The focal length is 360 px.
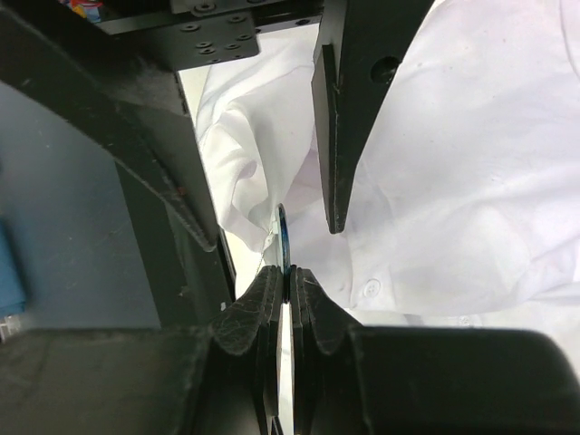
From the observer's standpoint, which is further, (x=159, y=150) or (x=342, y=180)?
(x=342, y=180)

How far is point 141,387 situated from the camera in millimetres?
30

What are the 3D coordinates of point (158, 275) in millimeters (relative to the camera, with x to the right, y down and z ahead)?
(-181, 82, 497)

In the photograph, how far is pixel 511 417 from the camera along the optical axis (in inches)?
1.15

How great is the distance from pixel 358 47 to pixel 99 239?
1.794ft

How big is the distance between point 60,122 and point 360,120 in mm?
566

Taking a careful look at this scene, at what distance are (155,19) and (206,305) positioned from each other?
1.353ft

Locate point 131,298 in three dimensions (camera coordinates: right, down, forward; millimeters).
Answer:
(-233, 123, 529)

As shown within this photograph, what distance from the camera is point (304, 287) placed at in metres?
0.112

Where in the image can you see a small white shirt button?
(372,288)

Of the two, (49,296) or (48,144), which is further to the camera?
(49,296)

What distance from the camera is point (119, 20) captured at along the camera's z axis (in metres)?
0.104

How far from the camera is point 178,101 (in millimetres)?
141

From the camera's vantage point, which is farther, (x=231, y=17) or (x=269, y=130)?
(x=269, y=130)

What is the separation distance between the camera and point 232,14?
0.356 feet

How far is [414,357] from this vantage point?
0.032 metres

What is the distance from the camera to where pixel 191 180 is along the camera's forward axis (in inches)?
5.46

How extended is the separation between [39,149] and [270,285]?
605 millimetres
